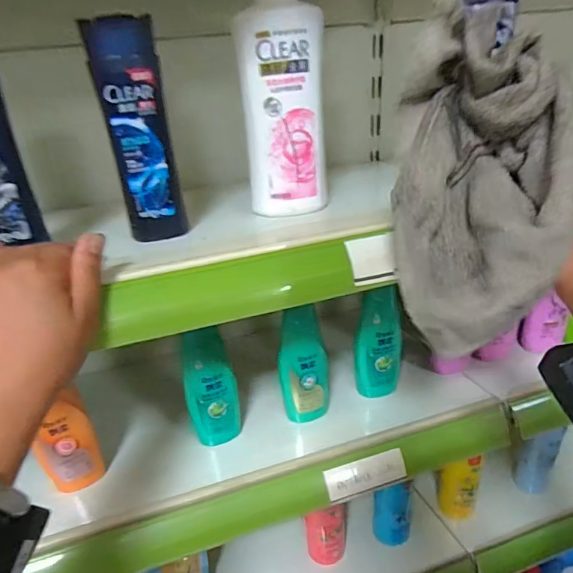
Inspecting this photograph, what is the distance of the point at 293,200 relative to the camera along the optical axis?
0.459 m

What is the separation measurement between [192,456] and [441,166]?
0.423 meters

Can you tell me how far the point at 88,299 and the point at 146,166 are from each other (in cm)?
15.2

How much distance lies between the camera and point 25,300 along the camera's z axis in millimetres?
278

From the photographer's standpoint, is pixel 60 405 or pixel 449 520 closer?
pixel 60 405

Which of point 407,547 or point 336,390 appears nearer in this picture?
point 336,390

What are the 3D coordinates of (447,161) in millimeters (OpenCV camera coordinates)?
(97, -73, 295)

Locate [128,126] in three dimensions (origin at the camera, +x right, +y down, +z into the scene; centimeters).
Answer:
(-13.1, -12.9, 39.4)

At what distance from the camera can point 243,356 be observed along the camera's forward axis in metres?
0.756

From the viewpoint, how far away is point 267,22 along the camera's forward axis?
1.355 feet

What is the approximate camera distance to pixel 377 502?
0.683 metres

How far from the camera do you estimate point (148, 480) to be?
48.2cm

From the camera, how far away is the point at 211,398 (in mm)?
493

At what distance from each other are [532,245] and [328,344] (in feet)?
1.402

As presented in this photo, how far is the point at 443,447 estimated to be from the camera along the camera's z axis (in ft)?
1.668

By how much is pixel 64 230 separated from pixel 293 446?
0.386m

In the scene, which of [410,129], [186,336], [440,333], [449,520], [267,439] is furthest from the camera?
[449,520]

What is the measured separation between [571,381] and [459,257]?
98mm

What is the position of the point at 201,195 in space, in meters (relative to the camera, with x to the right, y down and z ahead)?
(-0.110, -0.113, 0.607)

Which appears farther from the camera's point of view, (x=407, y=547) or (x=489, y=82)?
(x=407, y=547)

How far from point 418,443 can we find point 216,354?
25.2 cm

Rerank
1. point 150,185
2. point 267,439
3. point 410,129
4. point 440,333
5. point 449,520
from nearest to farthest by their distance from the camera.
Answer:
point 440,333 < point 410,129 < point 150,185 < point 267,439 < point 449,520

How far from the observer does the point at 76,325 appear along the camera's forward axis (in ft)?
0.950
